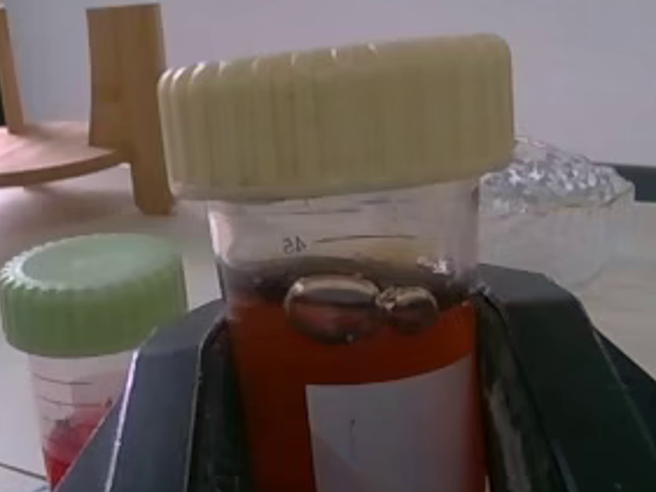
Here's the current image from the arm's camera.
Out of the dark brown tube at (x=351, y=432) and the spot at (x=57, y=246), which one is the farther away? The spot at (x=57, y=246) is deeper.
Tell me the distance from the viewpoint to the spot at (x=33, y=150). The depth is 0.610 m.
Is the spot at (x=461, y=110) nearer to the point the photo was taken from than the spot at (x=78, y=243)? Yes.
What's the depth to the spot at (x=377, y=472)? 0.084 m, roughly.
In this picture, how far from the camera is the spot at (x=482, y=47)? Around 0.077 m.
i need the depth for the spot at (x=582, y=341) Roughly 0.080 m.
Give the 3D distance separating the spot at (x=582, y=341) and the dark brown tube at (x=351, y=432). ~0.022 m
